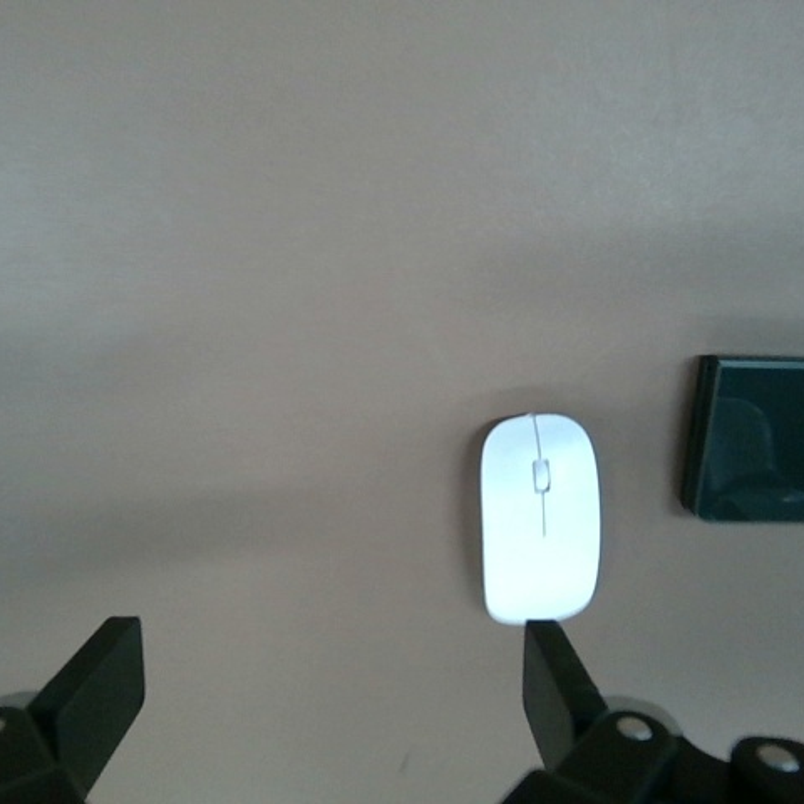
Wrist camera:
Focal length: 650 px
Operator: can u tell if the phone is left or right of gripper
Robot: Right.
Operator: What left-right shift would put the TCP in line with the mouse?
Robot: Right: 9.0 cm.
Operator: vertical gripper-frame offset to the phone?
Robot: Up: 3.5 cm.
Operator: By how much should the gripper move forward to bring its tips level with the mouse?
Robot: 14.6 cm.
